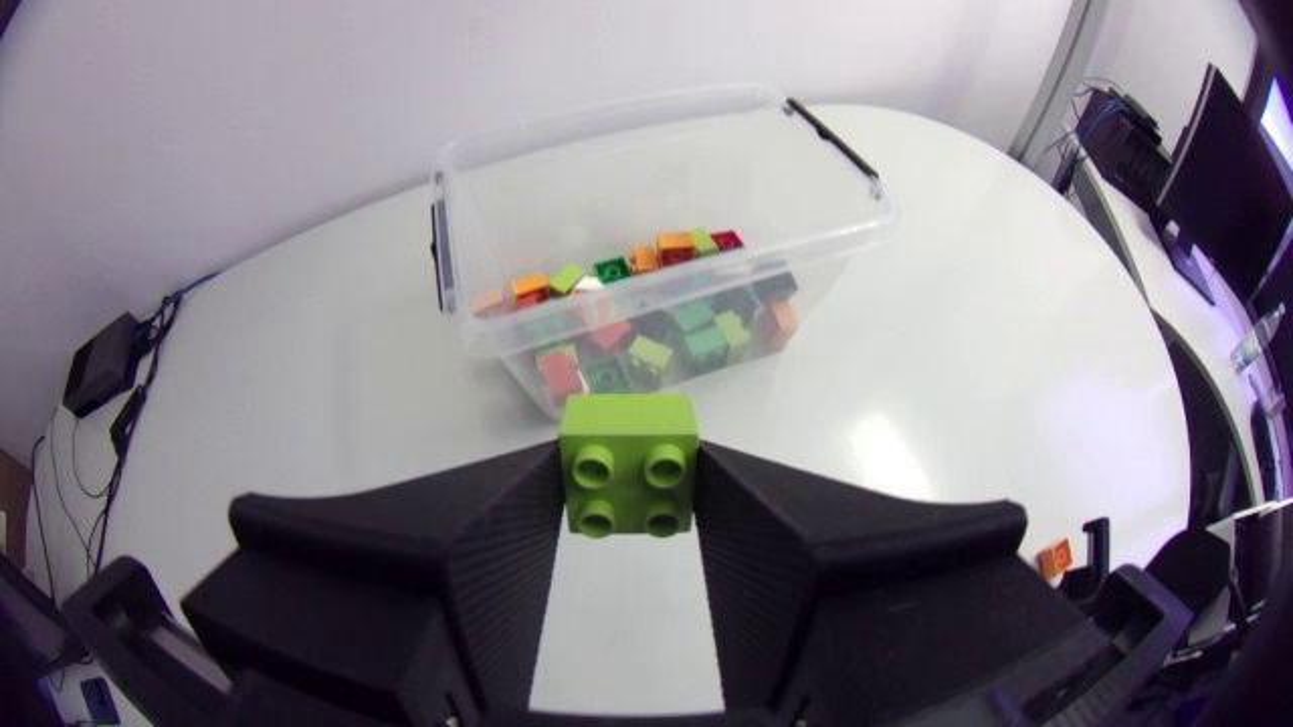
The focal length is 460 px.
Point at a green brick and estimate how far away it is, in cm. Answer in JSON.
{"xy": [629, 467], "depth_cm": 9.9}
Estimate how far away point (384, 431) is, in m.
0.359
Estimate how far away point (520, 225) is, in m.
0.366
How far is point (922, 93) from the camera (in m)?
0.734
